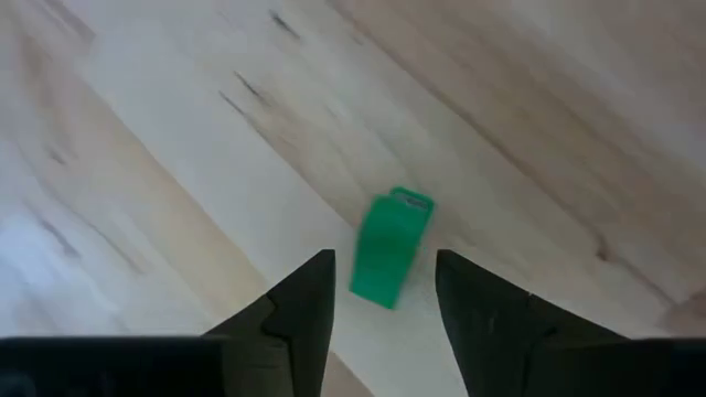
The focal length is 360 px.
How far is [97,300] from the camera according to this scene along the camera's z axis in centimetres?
18.6

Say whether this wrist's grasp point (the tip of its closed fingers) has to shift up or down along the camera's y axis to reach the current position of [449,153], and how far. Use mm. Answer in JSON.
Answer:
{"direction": "up", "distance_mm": 35}

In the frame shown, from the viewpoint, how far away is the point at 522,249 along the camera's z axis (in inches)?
4.57

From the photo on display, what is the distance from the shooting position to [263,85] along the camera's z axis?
0.139 metres

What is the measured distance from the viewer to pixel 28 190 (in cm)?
19.2

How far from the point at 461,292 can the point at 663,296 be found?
69 millimetres

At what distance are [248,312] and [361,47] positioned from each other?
9.7 cm

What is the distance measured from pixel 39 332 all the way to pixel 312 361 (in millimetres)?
223

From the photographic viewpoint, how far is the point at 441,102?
118 mm

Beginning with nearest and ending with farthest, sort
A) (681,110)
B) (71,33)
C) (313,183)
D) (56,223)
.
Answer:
(681,110), (313,183), (71,33), (56,223)

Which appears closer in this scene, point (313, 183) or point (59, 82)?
point (313, 183)

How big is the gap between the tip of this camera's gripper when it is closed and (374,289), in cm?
1.9

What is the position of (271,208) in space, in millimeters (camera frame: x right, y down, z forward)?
(-34, 3, 144)

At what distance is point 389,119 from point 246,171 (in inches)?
2.46

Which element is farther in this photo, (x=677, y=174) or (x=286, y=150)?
(x=286, y=150)

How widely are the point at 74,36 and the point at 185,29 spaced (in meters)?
0.066

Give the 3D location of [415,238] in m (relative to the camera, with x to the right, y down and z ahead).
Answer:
(0.020, 0.012, 0.117)

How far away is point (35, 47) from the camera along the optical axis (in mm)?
176

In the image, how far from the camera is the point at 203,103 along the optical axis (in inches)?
5.84

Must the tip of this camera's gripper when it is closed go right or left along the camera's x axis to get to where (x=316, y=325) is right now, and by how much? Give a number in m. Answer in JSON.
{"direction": "left", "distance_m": 0.018}

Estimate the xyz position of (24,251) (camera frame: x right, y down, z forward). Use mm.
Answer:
(-187, 28, 200)

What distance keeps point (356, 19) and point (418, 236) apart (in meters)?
0.078

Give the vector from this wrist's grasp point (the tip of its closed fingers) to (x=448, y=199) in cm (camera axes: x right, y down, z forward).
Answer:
(2.2, -2.0, 1.2)

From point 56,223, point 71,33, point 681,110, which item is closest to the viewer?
point 681,110

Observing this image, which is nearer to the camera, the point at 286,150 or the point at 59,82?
the point at 286,150

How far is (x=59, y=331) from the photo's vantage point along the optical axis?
199mm

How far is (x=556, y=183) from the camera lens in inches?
4.35
